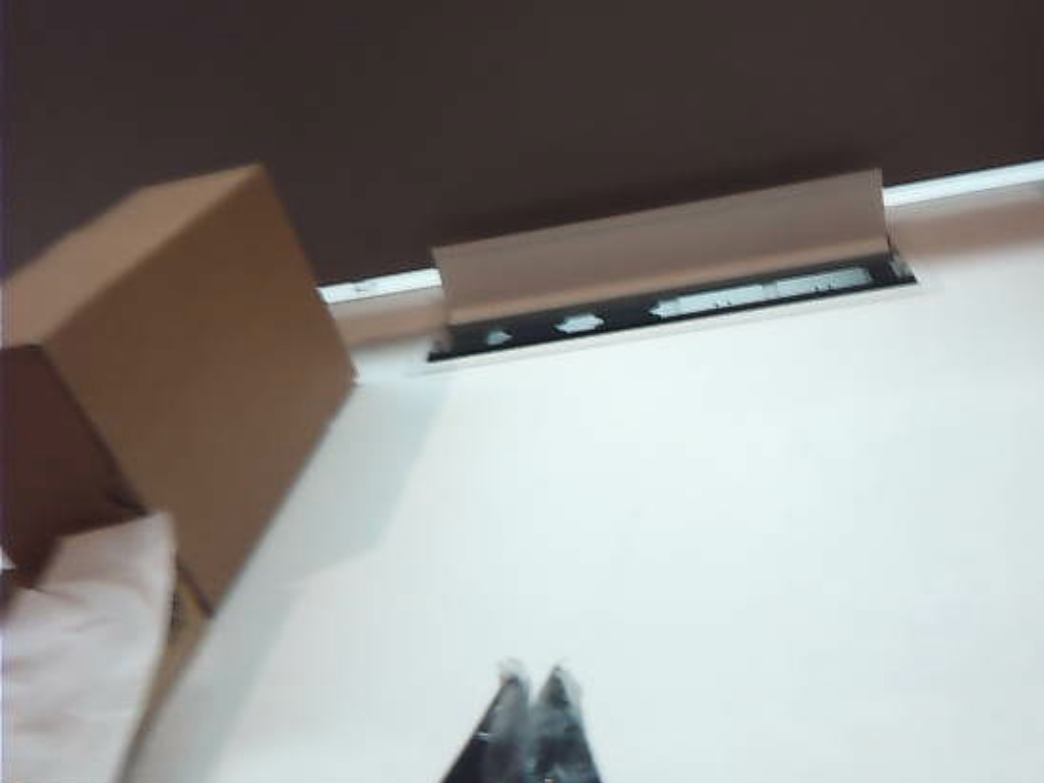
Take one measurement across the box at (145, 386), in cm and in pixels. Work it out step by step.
True span ≈ 27.6 cm
Edge pixels: (25, 583), (270, 184)
Span in the image = √((270 − 25)² + (583 − 184)²) = 468 px
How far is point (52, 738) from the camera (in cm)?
34.2
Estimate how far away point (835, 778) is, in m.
0.318
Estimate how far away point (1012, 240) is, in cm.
65.9
